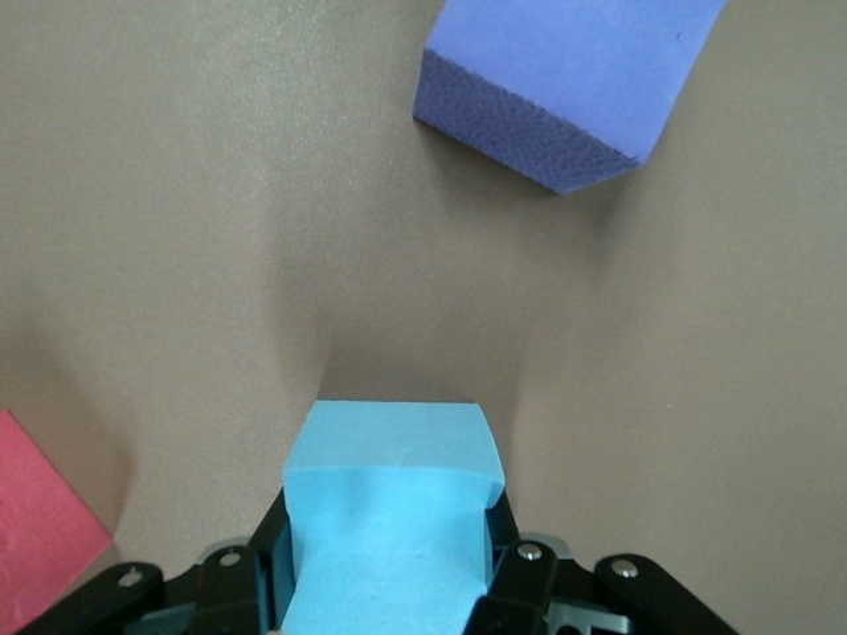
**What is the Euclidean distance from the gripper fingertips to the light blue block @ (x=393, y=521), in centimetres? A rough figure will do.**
about 4 centimetres

